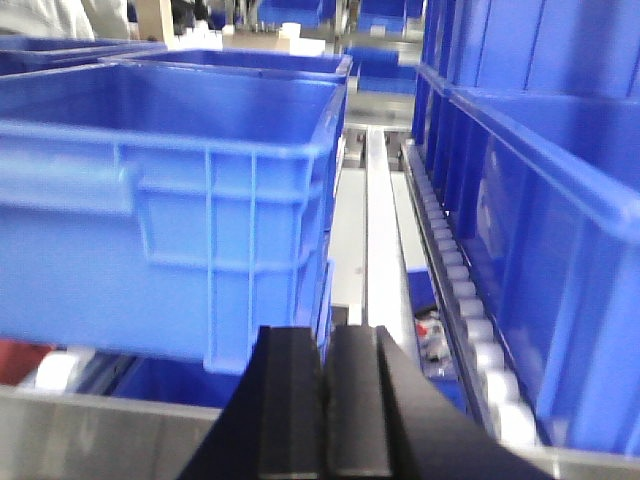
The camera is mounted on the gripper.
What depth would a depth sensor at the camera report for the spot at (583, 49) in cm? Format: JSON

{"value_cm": 63.1}

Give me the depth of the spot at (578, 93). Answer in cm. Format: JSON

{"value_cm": 66.0}

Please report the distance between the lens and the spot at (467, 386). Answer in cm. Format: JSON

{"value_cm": 40.1}

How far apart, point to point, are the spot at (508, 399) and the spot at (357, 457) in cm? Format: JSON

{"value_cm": 32.4}

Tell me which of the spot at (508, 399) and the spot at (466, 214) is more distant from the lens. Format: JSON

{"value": "spot at (466, 214)"}

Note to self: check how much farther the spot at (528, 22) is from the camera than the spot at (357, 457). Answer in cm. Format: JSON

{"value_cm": 53.6}

